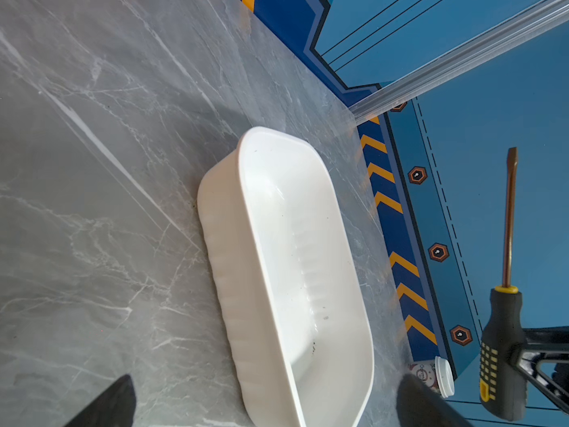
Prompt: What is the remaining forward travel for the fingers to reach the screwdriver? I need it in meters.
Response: 0.076 meters

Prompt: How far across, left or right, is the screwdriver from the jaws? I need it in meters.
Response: Right by 0.182 meters

